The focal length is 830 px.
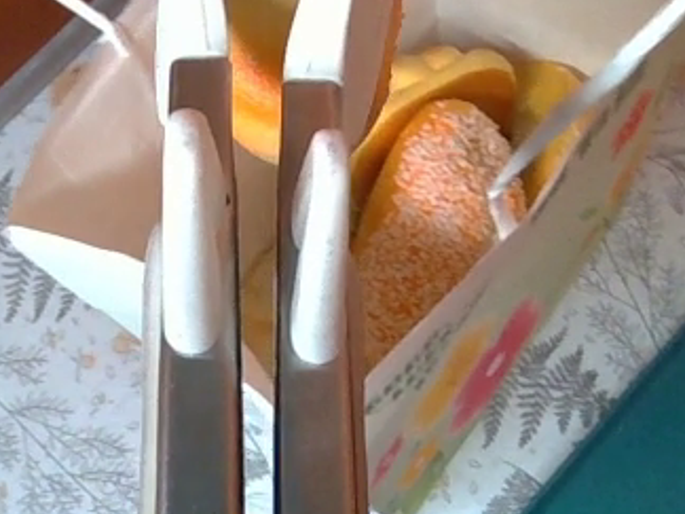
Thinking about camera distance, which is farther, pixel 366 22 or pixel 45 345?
pixel 45 345

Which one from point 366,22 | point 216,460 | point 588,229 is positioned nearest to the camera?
point 216,460

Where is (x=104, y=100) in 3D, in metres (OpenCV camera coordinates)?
(-0.070, -0.046, 0.240)

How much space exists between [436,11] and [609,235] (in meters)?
0.16

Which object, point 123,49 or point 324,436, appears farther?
point 123,49

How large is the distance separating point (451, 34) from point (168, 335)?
344 mm

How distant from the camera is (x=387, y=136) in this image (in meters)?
0.35

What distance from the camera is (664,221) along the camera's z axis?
461mm

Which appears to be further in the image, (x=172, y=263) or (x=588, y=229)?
(x=588, y=229)

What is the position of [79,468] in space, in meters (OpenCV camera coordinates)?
(-0.155, 0.125, 0.465)

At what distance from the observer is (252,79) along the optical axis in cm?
13.3

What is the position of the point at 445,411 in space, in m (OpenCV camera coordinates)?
(0.039, 0.060, 0.325)

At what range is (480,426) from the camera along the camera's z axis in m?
0.43

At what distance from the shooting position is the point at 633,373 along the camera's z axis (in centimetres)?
43.3

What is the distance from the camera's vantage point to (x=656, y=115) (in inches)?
14.19

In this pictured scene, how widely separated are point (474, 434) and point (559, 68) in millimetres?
184

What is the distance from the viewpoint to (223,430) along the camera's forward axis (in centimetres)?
7.9

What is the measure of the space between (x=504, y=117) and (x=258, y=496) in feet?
0.76

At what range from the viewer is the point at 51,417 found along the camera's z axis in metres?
0.48

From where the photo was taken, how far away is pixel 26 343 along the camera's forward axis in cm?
50.3

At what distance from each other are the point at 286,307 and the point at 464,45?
1.111 ft

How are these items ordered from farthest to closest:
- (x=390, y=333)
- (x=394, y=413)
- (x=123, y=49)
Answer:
1. (x=390, y=333)
2. (x=394, y=413)
3. (x=123, y=49)

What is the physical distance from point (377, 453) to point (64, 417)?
0.28 m
